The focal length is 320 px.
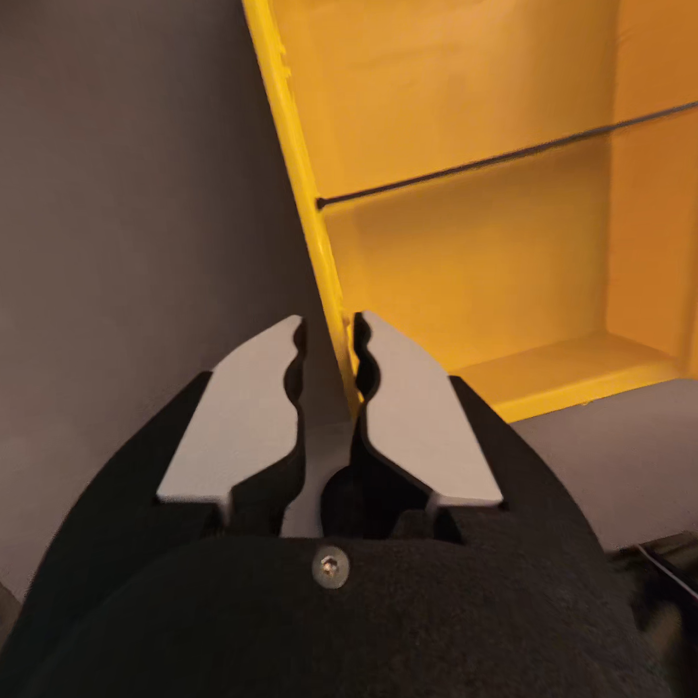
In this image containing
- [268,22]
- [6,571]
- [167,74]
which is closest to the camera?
[268,22]

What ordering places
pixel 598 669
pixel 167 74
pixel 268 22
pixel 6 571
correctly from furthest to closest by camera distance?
pixel 6 571 > pixel 167 74 > pixel 268 22 > pixel 598 669

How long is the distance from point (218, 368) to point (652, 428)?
1.198ft

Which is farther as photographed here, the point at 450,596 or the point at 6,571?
the point at 6,571

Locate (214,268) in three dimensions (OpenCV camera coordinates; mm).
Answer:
(-84, -50, 196)

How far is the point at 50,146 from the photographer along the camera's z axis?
16.2 cm

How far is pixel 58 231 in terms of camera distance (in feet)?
0.577

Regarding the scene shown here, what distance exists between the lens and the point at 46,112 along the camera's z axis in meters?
0.156

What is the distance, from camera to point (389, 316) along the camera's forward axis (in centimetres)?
22.1

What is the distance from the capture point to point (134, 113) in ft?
0.533

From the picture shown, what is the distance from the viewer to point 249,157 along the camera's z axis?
0.178m

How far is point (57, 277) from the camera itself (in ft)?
0.604

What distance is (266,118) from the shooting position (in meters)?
0.173

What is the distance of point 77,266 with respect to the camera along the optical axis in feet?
0.603

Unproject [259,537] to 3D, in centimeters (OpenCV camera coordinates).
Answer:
(-1.5, 3.1, 5.4)

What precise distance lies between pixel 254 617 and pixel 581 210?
26.8 cm

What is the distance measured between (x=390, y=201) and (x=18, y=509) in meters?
0.345

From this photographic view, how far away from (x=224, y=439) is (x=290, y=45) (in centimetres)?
19.8

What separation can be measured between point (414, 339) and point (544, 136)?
5.68 inches

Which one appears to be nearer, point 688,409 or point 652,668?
point 652,668

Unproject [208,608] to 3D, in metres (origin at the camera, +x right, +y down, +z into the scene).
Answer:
(-0.020, 0.036, 0.045)

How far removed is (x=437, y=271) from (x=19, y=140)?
0.801 ft

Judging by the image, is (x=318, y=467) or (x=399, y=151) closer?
(x=399, y=151)
